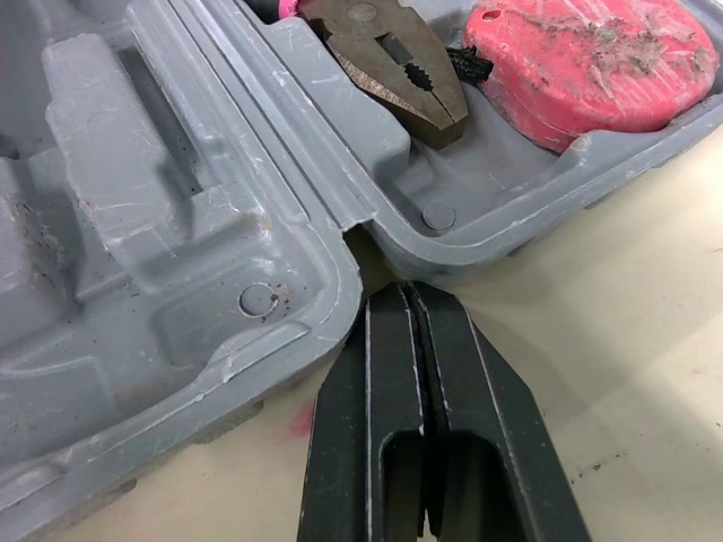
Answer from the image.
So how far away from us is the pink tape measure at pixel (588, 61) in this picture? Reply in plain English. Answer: I'd say 0.107 m.
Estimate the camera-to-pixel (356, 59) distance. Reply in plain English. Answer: About 0.111 m.
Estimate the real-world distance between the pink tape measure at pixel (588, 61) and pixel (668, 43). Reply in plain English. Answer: It's about 0.023 m.
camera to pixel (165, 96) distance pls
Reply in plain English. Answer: That's 0.114 m.
